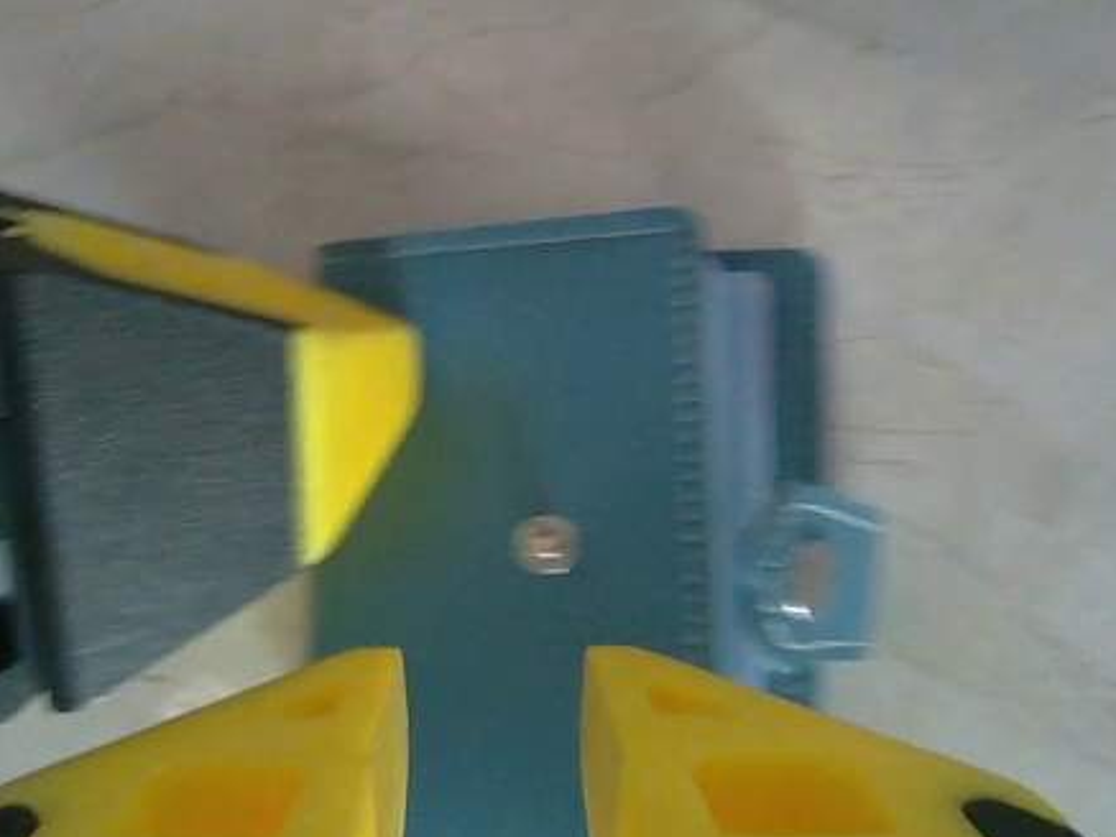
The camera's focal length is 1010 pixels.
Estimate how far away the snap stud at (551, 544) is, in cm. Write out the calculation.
Actual span: about 1.0 cm
Edges: (512, 544), (578, 544)
Apparent span = 578 - 512 = 66 px
Distance = focal length * actual span / apparent span = 1010 * 1.0 / 66 = 15.3 cm
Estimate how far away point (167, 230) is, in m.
0.196
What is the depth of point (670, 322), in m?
0.151
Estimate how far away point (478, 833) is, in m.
0.156
